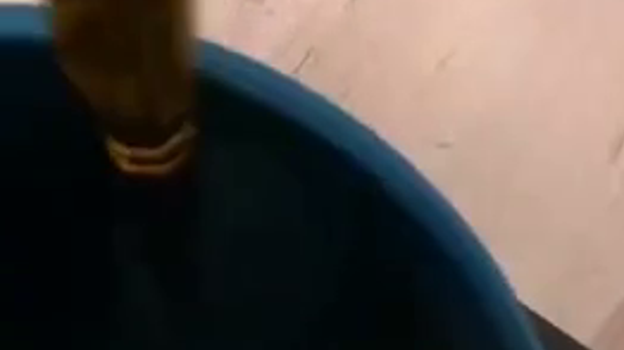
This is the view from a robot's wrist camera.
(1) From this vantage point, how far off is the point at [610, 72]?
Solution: 179 millimeters.
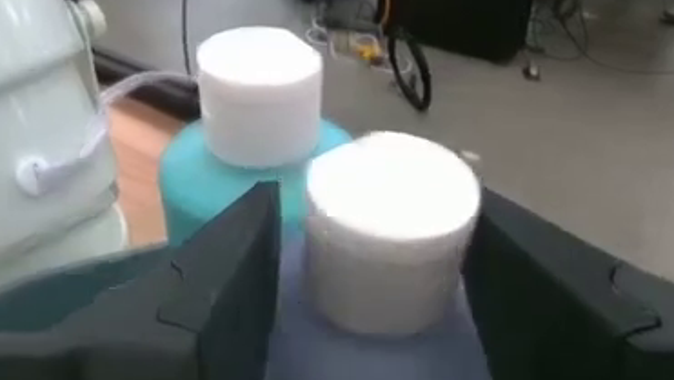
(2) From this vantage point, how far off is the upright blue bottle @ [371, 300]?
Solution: 92 millimeters.
